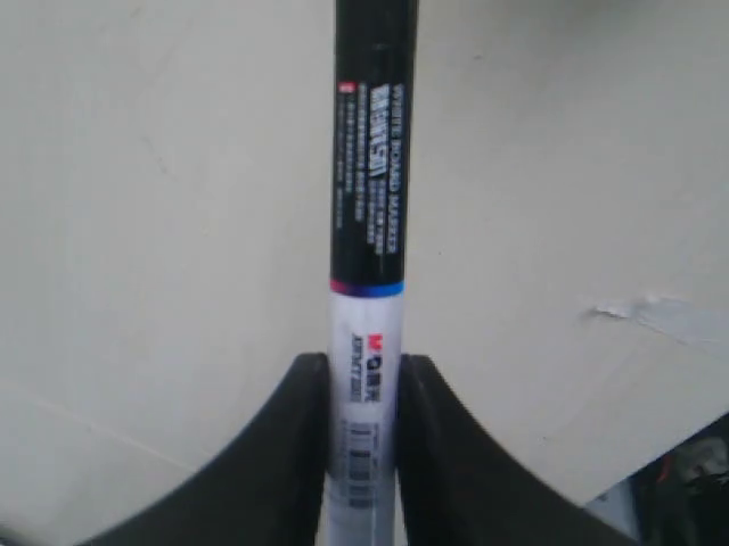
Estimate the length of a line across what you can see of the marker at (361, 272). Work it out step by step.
True span ~ 1.3 cm
Endpoints: (330, 272), (404, 273)
Span in the image = sqrt((404 - 330)**2 + (273 - 272)**2) = 74 px
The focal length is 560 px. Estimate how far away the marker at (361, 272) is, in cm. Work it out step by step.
Depth = focal length * true span / span in the image = 560 * 1.3 / 74 = 9.8 cm
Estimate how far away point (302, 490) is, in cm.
7.5
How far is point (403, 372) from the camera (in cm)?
10.6
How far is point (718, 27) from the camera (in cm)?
16.1
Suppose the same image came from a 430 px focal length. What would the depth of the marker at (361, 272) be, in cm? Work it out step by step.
Depth = focal length * true span / span in the image = 430 * 1.3 / 74 = 7.6 cm
